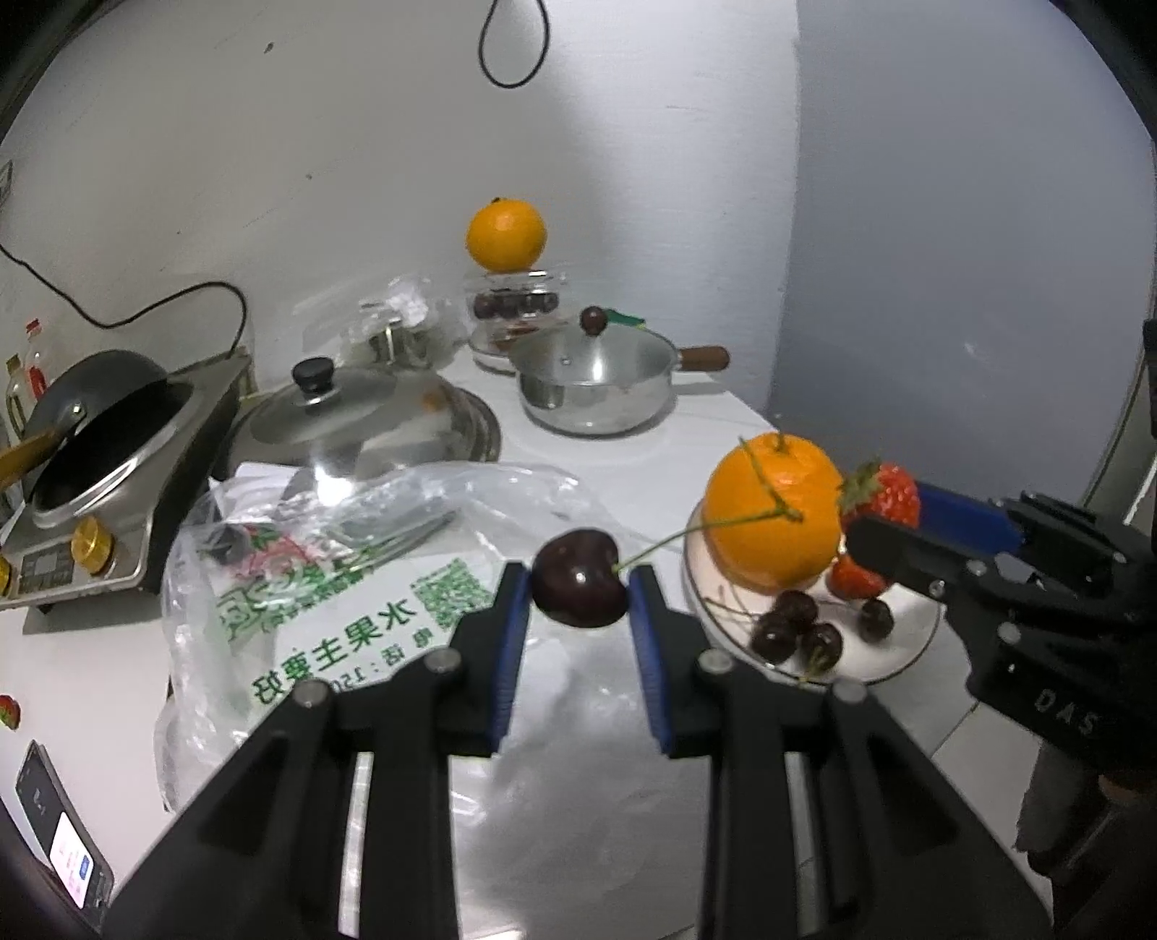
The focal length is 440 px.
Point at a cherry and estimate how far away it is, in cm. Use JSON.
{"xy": [579, 587], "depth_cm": 11.3}
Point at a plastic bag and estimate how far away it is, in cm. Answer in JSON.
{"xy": [346, 607], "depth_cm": 25.6}
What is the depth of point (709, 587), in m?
0.257
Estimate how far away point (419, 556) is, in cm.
29.4
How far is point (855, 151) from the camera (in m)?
0.338
